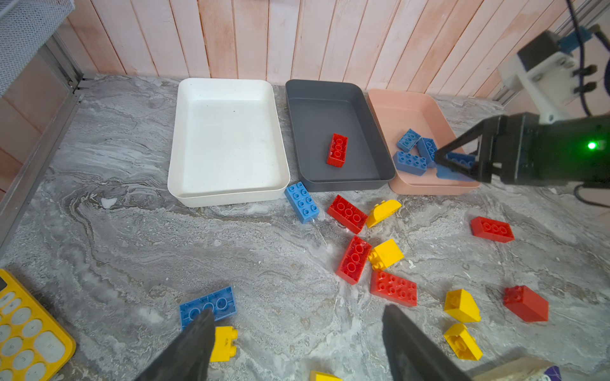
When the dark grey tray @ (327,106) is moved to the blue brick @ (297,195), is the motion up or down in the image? down
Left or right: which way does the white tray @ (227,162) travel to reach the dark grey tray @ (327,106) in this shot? right
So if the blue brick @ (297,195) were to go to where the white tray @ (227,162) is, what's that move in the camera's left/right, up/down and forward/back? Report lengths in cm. 13.0 cm left, then 5.8 cm up, then 3.1 cm forward
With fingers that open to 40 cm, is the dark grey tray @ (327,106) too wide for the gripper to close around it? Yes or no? no
